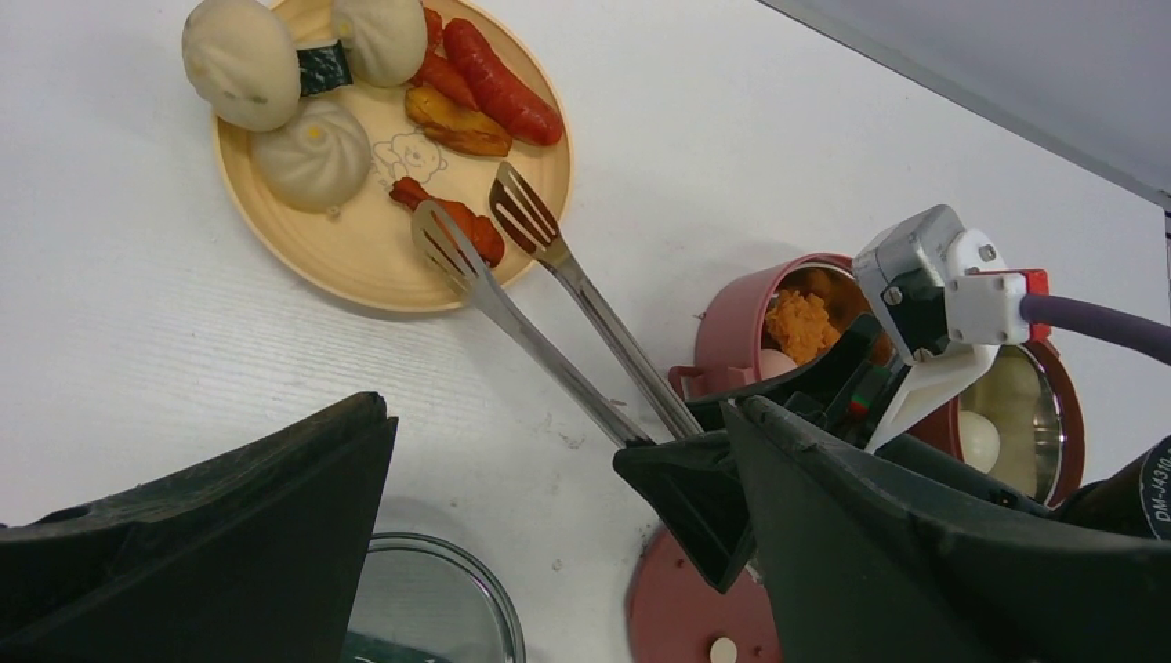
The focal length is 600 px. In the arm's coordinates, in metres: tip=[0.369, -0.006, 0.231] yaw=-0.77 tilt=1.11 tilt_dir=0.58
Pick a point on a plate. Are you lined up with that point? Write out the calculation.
Plate: at (345, 264)
Where the gripper would land, going straight down: (421, 426)
Error right in the picture: about -0.048 m
Error up in the picture: about 0.090 m
Picture right, in the arm's axes = (cos(yaw), sin(yaw)) = (cos(-0.77), sin(-0.77)) = (0.718, -0.696)
Picture up, in the arm's axes = (-sin(yaw), cos(yaw)) = (0.696, 0.718)
Move = error right * picture right + error up * picture up = -0.048 * (0.718, -0.696) + 0.090 * (0.696, 0.718) = (0.028, 0.098) m
New position = tip + move = (0.369, -0.006) + (0.028, 0.098) = (0.397, 0.092) m
Distance to move = sqrt(0.028^2 + 0.098^2) = 0.102 m
Lined up (within 0.02 m)? 0.102 >= 0.02, so no
